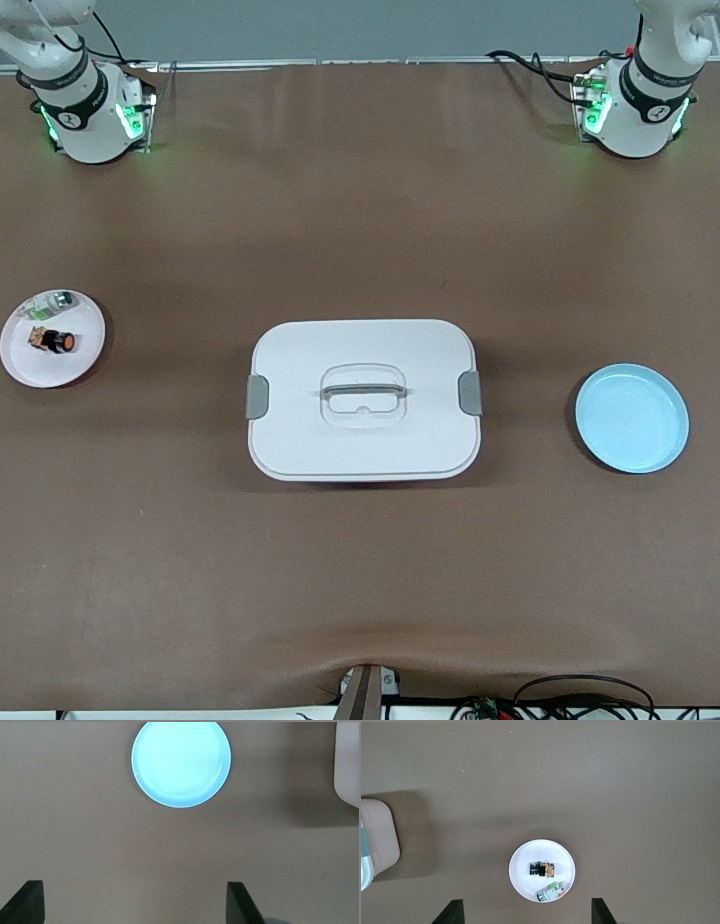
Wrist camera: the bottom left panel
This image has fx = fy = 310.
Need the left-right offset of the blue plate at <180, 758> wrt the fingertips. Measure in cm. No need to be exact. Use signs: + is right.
6
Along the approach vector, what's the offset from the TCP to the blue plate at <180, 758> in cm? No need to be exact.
44
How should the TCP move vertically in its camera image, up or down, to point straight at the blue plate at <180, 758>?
up
